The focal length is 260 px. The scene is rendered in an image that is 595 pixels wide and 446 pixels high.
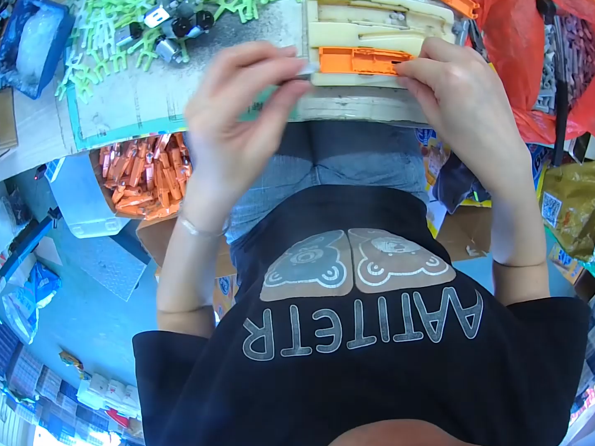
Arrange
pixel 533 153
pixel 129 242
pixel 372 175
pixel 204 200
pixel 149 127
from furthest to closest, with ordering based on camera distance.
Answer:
pixel 129 242 > pixel 533 153 > pixel 372 175 > pixel 149 127 > pixel 204 200

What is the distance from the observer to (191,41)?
0.572ft

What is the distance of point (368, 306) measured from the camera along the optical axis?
19.3 centimetres

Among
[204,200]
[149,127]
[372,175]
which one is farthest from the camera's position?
[372,175]

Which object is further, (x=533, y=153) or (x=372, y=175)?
(x=533, y=153)

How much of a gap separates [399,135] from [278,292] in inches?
10.81

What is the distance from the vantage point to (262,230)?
36.1 cm

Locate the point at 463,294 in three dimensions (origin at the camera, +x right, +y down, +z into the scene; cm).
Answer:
(13.4, 6.0, 16.9)

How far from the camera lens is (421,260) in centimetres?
19.9

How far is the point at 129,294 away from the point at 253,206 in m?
1.20

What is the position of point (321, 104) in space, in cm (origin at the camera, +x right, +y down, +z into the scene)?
(2.2, -11.0, 22.0)

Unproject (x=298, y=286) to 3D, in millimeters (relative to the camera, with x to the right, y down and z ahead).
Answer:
(0, 52, 203)

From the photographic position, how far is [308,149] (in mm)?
400

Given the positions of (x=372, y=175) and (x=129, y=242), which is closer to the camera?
(x=372, y=175)

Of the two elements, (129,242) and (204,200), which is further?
(129,242)

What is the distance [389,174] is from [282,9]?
25.8 cm

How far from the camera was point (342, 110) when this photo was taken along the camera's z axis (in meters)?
0.22

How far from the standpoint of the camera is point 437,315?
0.17 m

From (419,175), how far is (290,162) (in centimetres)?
20.1

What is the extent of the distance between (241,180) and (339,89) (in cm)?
12.6

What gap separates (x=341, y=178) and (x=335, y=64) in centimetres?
19.8

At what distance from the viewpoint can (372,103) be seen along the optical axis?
0.716ft

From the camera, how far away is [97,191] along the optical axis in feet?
2.21
